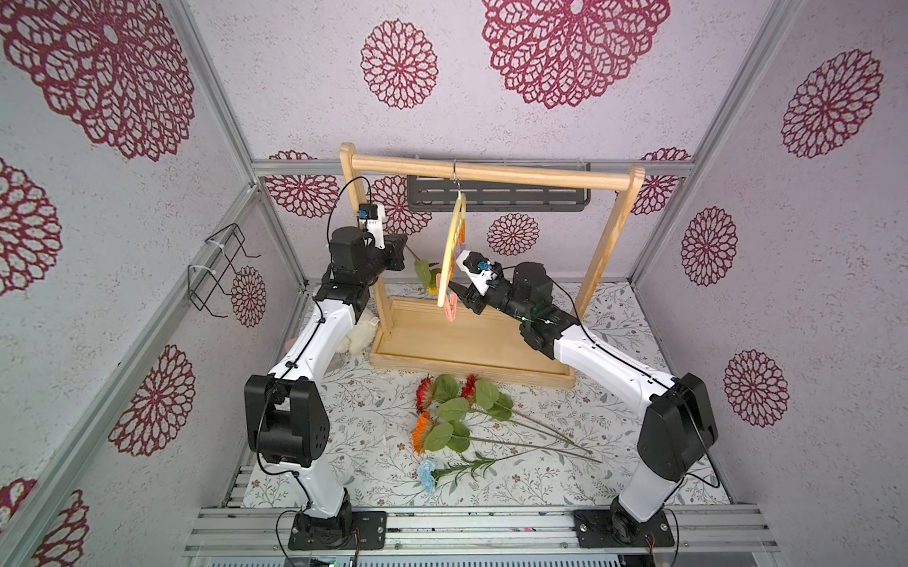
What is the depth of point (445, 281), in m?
0.598
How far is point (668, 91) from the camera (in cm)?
82.5
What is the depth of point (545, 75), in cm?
79.7
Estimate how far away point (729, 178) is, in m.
0.859
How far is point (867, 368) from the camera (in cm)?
57.9
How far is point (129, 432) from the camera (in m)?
0.612
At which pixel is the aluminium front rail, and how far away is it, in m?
(700, 528), 0.775 m
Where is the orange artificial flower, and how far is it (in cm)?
(428, 435), 81.8 cm
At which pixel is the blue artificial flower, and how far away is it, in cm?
(427, 474), 78.8 cm
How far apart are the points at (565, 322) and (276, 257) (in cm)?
94.6
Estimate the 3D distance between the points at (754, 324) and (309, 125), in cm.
115.7
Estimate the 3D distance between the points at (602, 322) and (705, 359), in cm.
28.5
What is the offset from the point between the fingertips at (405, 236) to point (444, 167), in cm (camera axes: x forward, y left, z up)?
-19.9, -9.7, 8.2
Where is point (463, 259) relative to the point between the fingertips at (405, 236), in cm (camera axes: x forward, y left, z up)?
-19.0, -13.2, -8.2
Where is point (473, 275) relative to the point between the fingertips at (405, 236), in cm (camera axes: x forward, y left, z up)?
-18.3, -15.0, -11.1
